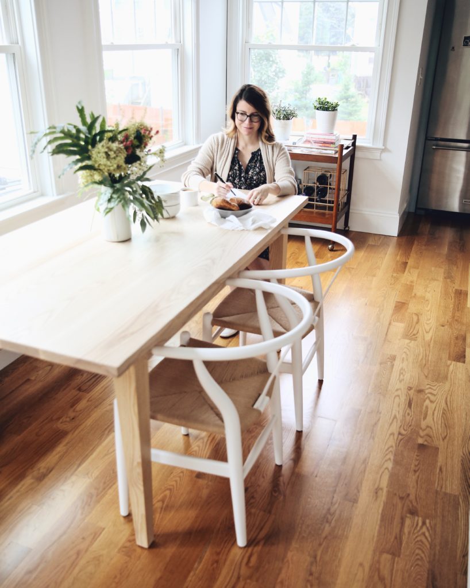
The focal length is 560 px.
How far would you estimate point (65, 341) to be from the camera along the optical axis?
1.36 m

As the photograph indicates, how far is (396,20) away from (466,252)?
5.80ft

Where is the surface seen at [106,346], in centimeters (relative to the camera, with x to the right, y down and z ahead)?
(-31, 13, 135)

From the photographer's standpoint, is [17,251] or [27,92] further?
[27,92]

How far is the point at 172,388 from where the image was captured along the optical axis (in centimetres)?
173

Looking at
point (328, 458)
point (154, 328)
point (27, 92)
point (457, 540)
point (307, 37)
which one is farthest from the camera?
point (307, 37)

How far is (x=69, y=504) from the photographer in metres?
1.88

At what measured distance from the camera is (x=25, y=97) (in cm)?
263

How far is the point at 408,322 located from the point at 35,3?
2.45m

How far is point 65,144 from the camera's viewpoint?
1763 millimetres

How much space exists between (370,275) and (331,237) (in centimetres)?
168

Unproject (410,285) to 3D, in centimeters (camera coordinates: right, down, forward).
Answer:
(114, -6, 367)

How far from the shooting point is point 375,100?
14.2 ft

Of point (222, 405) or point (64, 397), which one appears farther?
point (64, 397)

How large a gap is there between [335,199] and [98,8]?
2035mm

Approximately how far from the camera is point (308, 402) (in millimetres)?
2455

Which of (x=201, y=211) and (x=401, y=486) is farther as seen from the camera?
(x=201, y=211)

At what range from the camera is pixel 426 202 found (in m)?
5.11

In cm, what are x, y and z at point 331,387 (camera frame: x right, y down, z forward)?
(44, 42, 256)

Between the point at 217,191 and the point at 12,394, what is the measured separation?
4.15ft

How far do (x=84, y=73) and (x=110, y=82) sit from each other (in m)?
0.47

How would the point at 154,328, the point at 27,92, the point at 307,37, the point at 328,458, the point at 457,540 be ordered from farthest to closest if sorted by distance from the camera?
the point at 307,37
the point at 27,92
the point at 328,458
the point at 457,540
the point at 154,328

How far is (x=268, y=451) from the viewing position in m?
2.16
